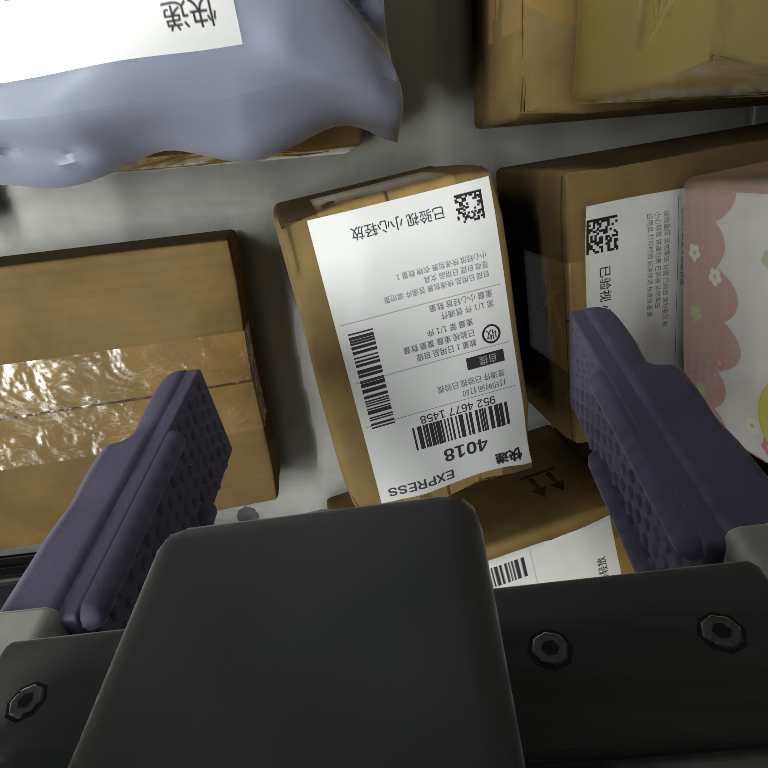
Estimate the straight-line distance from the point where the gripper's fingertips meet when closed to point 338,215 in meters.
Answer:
0.07

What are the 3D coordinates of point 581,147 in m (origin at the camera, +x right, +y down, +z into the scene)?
(0.099, -0.118, 0.297)

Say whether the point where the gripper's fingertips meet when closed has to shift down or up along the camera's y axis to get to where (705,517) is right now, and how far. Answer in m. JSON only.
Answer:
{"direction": "down", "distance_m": 0.019}

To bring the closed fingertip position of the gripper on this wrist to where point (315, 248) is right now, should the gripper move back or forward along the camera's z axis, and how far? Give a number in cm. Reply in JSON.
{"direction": "forward", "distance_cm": 4.5}

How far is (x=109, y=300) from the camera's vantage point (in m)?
0.25

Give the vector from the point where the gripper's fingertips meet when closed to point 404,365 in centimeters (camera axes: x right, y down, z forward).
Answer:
(0.7, -0.7, 6.3)

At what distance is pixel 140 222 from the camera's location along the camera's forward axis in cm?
27.5

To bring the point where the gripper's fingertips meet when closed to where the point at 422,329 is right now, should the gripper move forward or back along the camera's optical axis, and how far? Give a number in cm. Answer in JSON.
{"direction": "forward", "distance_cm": 5.9}

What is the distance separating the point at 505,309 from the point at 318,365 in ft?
0.24

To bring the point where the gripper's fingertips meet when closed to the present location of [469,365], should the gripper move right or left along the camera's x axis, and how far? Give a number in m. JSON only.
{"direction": "right", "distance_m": 0.031}

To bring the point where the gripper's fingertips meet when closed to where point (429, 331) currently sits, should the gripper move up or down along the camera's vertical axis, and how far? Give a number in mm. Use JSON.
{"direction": "up", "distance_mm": 20}

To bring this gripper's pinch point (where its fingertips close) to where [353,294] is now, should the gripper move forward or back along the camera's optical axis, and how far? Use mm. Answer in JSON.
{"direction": "forward", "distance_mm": 51}

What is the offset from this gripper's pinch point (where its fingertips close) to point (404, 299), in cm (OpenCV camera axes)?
(0.6, -3.0, 5.4)

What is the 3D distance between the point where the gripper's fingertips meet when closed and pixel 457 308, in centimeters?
7.0

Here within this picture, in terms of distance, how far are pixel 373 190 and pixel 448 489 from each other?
0.12 metres

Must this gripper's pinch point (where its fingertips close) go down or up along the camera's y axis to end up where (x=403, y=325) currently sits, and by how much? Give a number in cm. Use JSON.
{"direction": "up", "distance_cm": 2.1}

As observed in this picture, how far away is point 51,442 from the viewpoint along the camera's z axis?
267 mm

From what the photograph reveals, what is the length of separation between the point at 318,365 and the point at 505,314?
72mm

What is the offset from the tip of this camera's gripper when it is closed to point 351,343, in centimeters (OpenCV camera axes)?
(-1.3, -1.5, 5.6)

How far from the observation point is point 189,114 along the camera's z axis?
169mm
